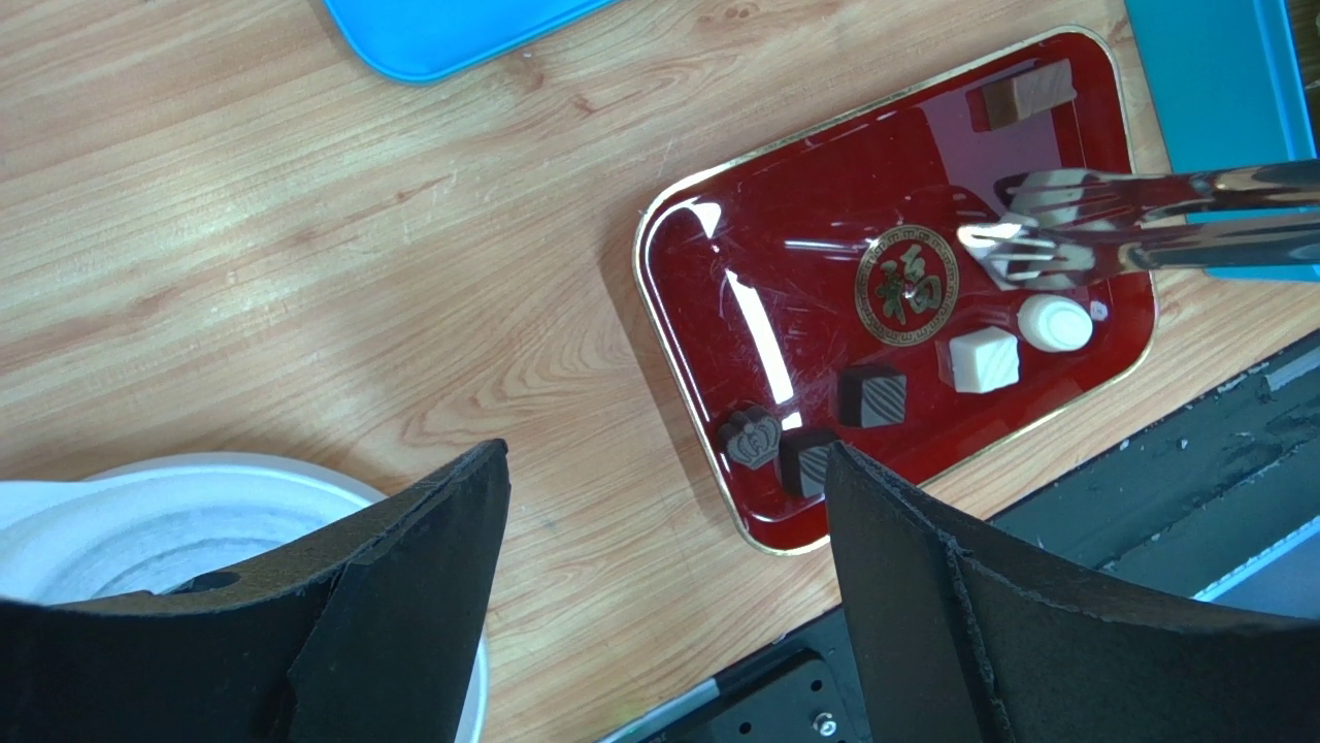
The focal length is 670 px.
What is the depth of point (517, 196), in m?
0.256
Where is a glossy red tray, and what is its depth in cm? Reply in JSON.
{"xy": [767, 235], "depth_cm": 28.4}
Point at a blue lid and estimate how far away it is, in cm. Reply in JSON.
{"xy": [419, 39], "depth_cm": 23.3}
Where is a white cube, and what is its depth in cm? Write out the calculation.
Position in the image: (983, 352)
Opposite edges: (951, 365), (1017, 355)
Apparent size = √((1017 - 951)² + (365 - 355)²) = 67 px
Actual size ≈ 2.9 cm
Distance from the camera = focal length × actual size / apparent size = 670 × 2.9 / 67 = 29.0 cm
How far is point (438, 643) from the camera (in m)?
0.103
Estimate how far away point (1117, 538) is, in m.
0.374
